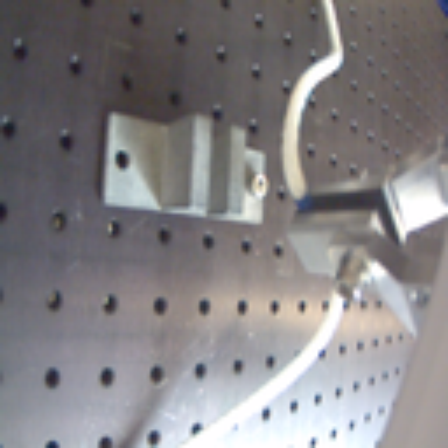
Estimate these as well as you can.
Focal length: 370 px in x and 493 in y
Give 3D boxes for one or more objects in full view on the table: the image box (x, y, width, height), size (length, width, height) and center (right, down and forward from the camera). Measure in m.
1. silver metal bracket: [105, 112, 165, 112], [0.085, 0.031, 0.027], [-0.007, -0.018, 0.160] m

